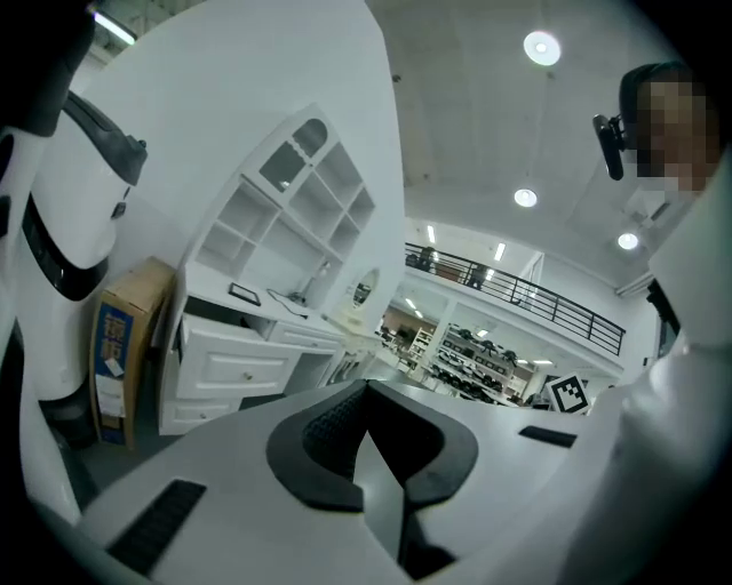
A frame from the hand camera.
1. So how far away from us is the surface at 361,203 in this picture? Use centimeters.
150
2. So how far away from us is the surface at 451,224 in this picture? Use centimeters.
474
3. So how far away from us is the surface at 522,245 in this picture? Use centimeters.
385
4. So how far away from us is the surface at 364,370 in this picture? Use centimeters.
264
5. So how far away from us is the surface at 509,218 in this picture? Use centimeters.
379
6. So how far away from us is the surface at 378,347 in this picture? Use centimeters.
236
